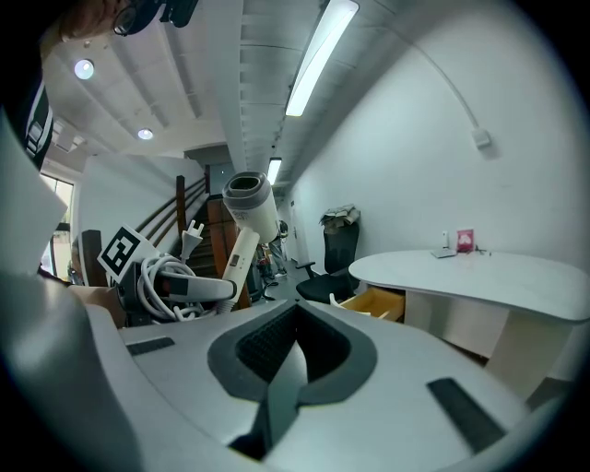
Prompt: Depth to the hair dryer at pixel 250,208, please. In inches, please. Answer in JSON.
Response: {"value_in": 7.6}

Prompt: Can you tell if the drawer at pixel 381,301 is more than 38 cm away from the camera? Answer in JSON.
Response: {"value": true}

